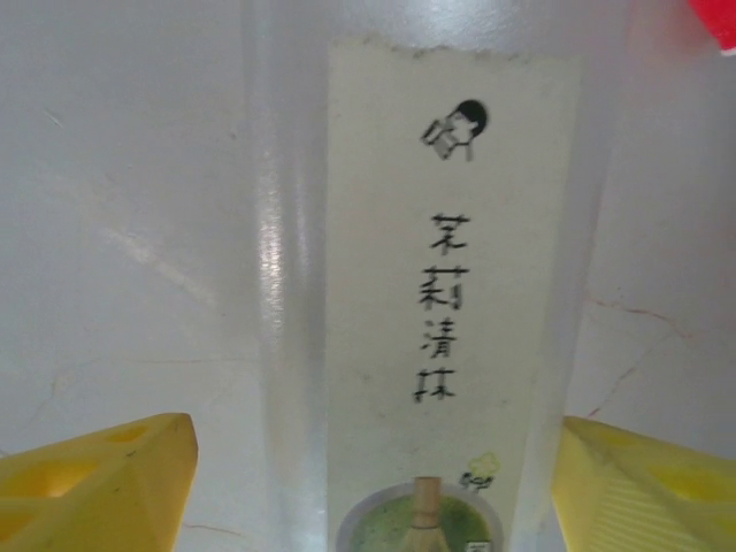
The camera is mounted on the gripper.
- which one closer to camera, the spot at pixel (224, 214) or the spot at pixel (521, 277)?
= spot at pixel (521, 277)
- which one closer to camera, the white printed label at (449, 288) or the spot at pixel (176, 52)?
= white printed label at (449, 288)
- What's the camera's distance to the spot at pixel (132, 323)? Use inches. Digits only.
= 5.0
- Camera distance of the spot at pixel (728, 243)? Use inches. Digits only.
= 4.9
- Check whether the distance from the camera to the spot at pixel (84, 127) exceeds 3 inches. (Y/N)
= Y
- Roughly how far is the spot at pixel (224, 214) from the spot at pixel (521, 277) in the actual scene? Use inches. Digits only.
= 3.3
